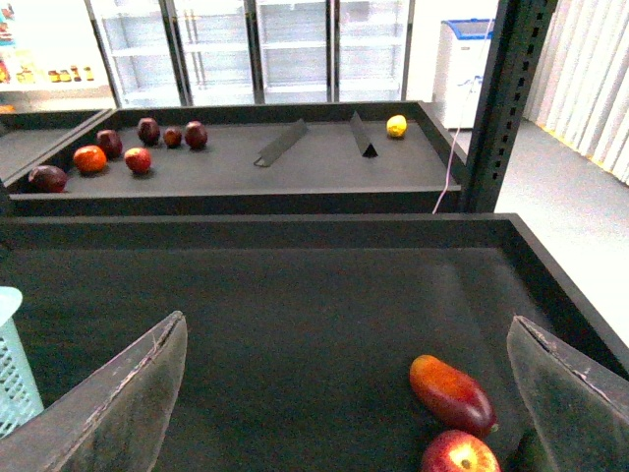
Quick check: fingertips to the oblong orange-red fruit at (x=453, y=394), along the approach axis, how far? Around 24.0 centimeters forward.
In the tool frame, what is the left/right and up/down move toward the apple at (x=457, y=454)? Move 13.8 centimeters right and 32.0 centimeters down.
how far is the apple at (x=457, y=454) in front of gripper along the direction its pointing 15.9 centimeters.
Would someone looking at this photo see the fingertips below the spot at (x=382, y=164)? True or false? True.
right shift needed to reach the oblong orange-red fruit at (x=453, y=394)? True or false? True.
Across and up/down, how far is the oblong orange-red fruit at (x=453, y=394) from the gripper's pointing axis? Move 16.0 centimeters right and 32.9 centimeters down.
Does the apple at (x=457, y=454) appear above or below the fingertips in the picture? The apple at (x=457, y=454) appears below the fingertips in the picture.
